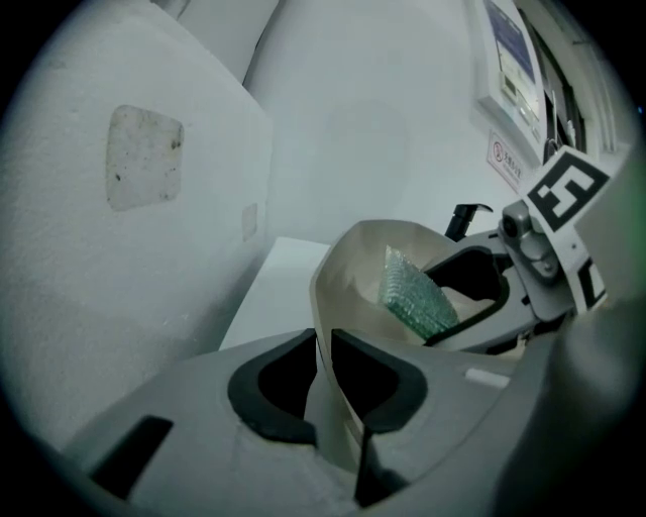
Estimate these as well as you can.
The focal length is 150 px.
Question: Which is closer: pixel (278, 209), pixel (193, 225)? Answer in JSON.
Answer: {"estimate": "pixel (193, 225)"}

Question: How far away from the viewer does pixel (423, 214) sit, in cm? Answer in JSON.
Answer: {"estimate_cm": 33.7}

Question: Give me the range from the camera to pixel (360, 190). (in cm) Answer in JSON.
Answer: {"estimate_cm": 30.7}

Question: which is nearer, pixel (283, 311) or pixel (242, 294)
Answer in JSON.
Answer: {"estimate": "pixel (283, 311)"}

